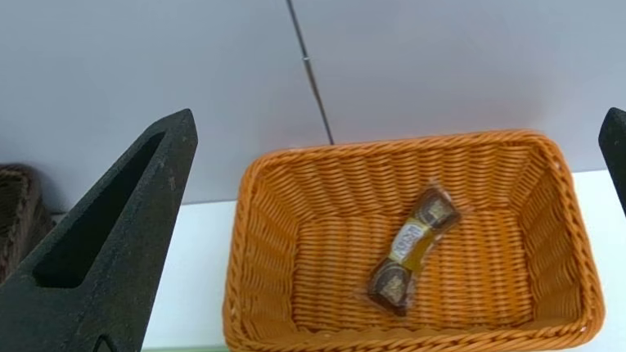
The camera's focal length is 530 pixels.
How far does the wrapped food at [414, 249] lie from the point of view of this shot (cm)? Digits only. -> 47.5
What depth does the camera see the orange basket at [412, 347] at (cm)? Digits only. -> 39.6
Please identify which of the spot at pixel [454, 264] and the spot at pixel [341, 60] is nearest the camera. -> spot at pixel [341, 60]
